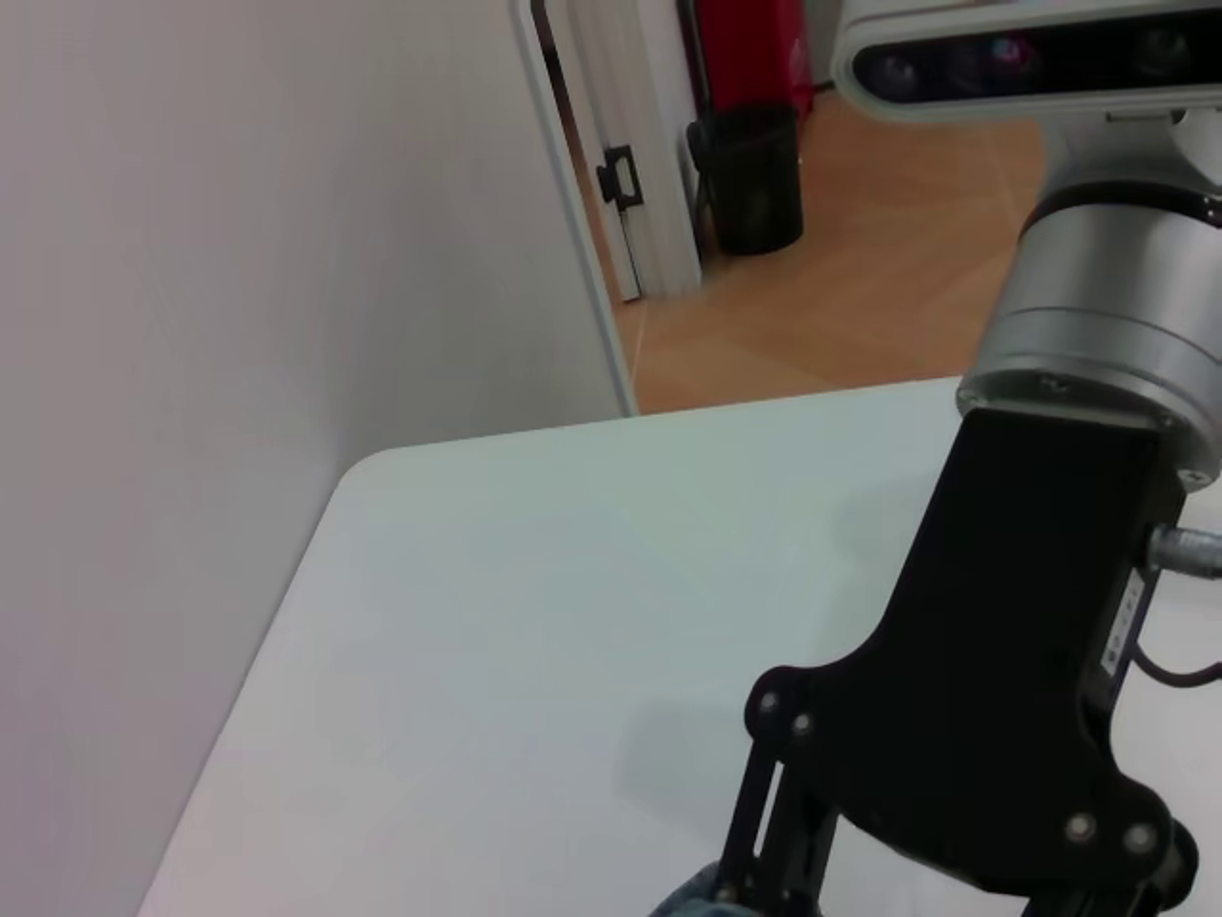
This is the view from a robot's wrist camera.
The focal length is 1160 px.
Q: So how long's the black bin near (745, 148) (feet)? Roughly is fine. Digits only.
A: 1
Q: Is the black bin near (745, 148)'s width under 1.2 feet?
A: Yes.
